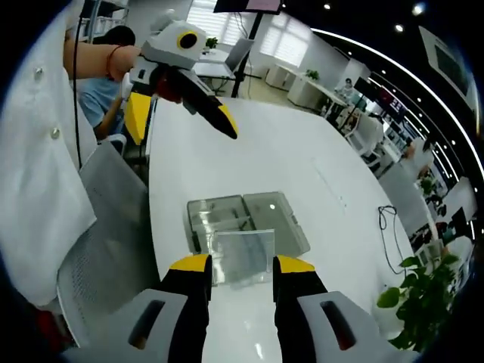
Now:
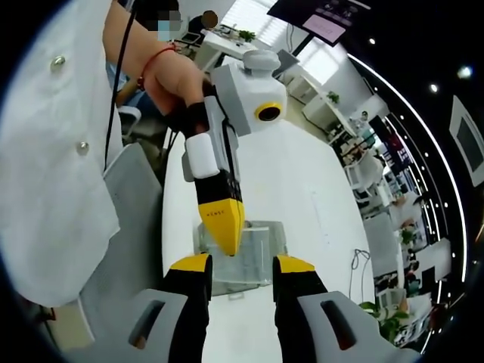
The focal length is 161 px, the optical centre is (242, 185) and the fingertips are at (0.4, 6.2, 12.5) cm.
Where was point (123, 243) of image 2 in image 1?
[111, 244]
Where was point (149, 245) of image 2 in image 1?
[139, 245]
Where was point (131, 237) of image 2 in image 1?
[118, 237]
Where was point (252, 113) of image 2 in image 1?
[175, 47]
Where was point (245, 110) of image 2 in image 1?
[167, 50]
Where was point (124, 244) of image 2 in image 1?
[112, 244]
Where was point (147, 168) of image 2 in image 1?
[123, 165]
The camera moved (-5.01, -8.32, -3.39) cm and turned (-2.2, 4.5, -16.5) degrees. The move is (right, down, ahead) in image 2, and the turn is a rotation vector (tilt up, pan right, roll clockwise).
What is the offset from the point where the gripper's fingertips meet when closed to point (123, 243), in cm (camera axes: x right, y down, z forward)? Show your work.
Match in image 1: (111, 244)
Lens distortion: too large to triangulate
Depth ≈ 18.8 cm
Right of the camera ≈ -18.6 cm
Down from the camera ≈ 9.2 cm
From the fingertips = (right, down, depth) - fingertips = (-18.6, 9.2, 18.8) - (0.4, 6.2, 12.5) = (-19.0, 3.0, 6.3) cm
If I closed now, would that point be between the fingertips? no
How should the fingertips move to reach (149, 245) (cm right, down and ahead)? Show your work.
Match in image 1: (139, 245)
Lens distortion: too large to triangulate
Depth ≈ 27.3 cm
Right of the camera ≈ -19.1 cm
Down from the camera ≈ 12.3 cm
From the fingertips = (right, down, depth) - fingertips = (-19.1, 12.3, 27.3) - (0.4, 6.2, 12.5) = (-19.5, 6.1, 14.8) cm
If I closed now, would that point be between the fingertips? no
